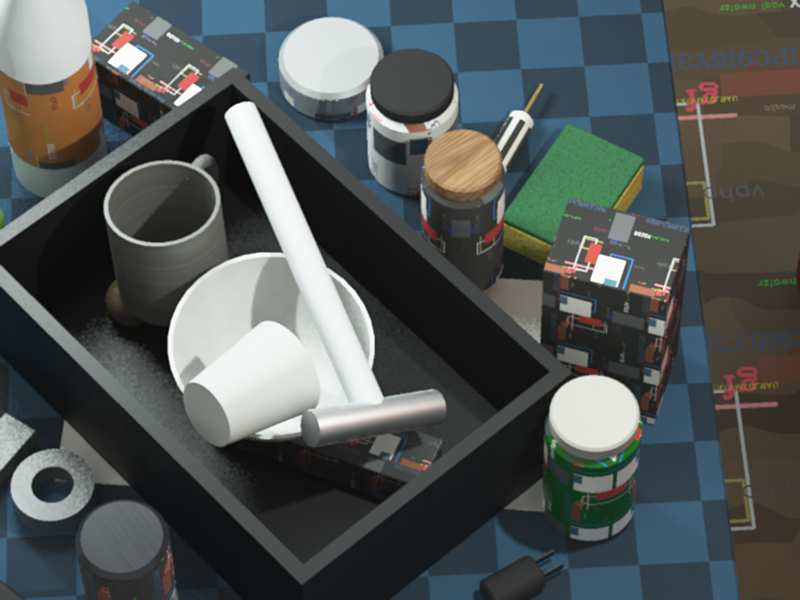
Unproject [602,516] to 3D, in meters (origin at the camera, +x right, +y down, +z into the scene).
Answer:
(0.148, 0.159, 2.392)

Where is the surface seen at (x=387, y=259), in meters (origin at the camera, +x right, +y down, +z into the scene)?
(-0.010, -0.031, 2.482)

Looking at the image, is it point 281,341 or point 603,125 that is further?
point 603,125

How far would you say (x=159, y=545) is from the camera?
229.0 cm

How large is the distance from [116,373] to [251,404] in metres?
0.215

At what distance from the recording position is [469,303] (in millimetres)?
2409

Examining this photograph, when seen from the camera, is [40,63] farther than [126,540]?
Yes

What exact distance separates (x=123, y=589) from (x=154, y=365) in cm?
27.1

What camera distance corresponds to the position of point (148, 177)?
2473mm

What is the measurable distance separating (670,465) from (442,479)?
0.222m

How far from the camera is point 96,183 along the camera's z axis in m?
2.474

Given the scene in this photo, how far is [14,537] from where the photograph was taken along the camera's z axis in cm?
243.6

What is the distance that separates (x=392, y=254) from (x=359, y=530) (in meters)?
0.263

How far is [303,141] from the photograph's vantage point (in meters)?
2.486

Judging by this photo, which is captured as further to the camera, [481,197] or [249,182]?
[249,182]

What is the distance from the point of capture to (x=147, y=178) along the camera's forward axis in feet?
8.116

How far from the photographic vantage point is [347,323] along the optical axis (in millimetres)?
2395
